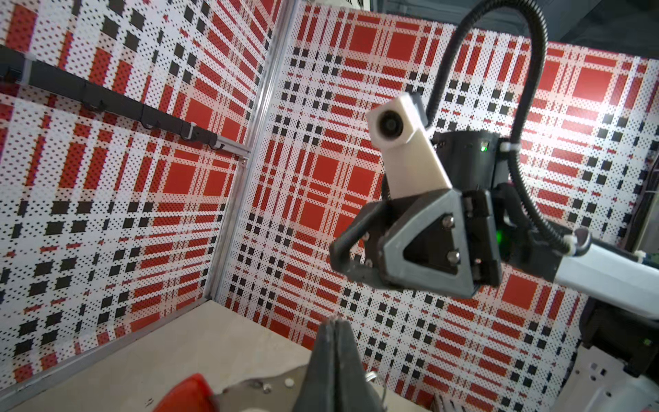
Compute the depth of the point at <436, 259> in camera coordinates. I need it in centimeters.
15.1

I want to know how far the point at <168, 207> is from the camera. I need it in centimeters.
55.8

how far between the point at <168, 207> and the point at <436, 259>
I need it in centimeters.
62.0

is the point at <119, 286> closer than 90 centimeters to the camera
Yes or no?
Yes

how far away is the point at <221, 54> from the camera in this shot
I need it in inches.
21.7

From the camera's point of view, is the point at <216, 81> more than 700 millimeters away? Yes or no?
No

